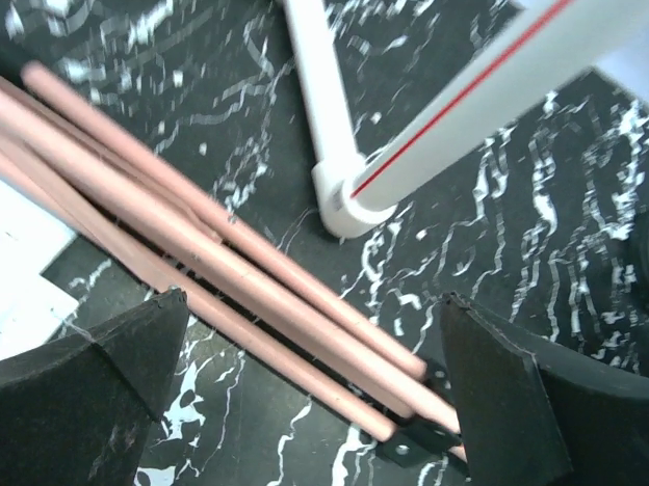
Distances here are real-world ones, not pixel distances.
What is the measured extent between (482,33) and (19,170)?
1.180 feet

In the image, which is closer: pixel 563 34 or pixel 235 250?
pixel 563 34

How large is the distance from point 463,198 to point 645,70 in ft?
0.885

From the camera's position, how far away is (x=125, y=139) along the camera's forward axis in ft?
0.794

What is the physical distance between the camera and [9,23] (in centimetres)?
25.7

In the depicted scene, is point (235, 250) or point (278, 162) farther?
point (278, 162)

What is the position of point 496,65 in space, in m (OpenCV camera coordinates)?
(0.054, -0.055, 0.140)

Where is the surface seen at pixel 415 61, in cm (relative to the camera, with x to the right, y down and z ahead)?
(7.2, -14.2, 35.2)

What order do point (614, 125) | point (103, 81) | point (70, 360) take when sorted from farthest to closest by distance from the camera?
point (614, 125)
point (103, 81)
point (70, 360)

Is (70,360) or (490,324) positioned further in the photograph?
(490,324)

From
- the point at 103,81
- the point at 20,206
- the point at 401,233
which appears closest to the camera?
the point at 20,206

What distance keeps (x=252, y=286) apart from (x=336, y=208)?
0.221 ft

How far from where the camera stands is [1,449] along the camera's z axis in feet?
0.216

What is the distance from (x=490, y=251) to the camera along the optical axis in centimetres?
33.1

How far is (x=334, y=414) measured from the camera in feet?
0.865

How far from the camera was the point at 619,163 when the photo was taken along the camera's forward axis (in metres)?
0.405

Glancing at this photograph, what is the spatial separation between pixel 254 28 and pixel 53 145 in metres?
0.162

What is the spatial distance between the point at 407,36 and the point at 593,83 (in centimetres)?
20.1

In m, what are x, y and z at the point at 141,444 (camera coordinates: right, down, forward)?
(-0.047, 0.052, 0.115)

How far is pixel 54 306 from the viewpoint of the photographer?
228 mm

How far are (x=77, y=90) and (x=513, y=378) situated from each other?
0.273m

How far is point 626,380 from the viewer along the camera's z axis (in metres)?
0.074

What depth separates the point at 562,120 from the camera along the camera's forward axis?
15.48 inches
